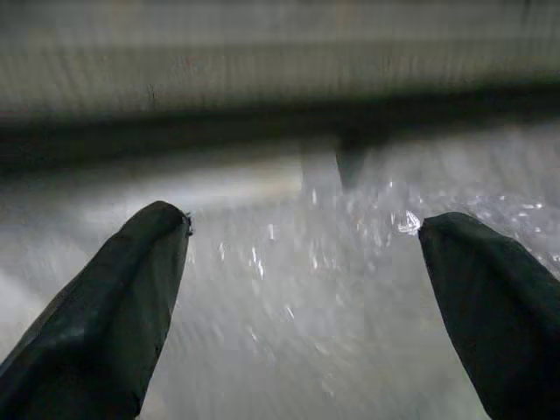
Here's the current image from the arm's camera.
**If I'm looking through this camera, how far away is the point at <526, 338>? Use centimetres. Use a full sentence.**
The point at <526, 338> has a depth from the camera of 6 centimetres.

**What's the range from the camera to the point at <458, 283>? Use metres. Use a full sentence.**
Seen from the camera, the point at <458, 283> lies at a depth of 0.08 metres.

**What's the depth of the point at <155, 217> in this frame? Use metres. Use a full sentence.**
The point at <155, 217> appears at a camera distance of 0.09 metres.

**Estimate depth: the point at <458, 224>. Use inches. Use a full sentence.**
The point at <458, 224> sits 3 inches from the camera.

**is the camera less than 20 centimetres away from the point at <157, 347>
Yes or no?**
Yes.

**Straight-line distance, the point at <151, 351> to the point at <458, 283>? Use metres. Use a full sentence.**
Between the point at <151, 351> and the point at <458, 283>, the distance is 0.07 metres.

